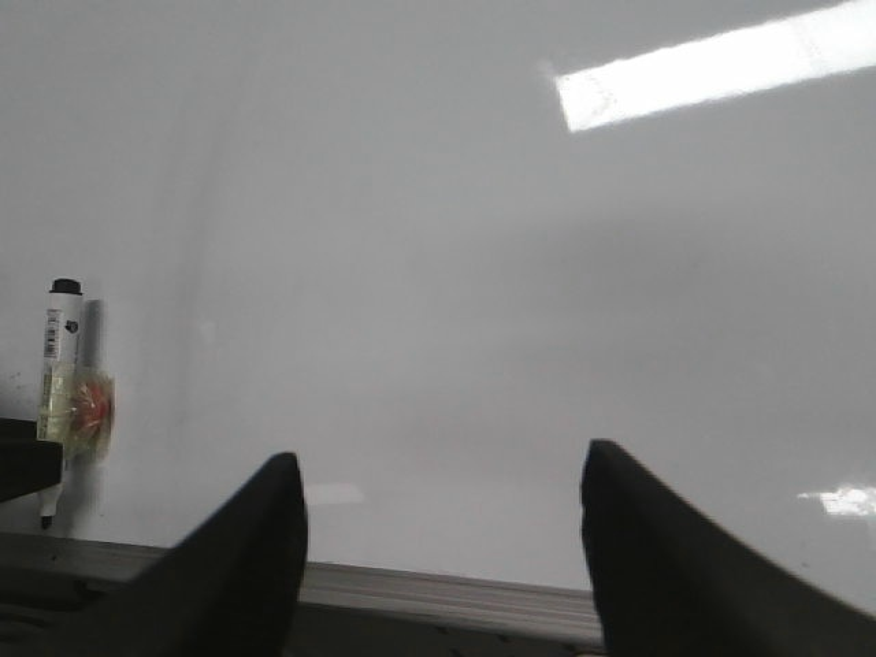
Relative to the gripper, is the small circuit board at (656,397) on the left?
Can't see any small circuit board.
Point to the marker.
(62,397)
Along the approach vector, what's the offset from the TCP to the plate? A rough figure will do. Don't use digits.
Not in this picture.
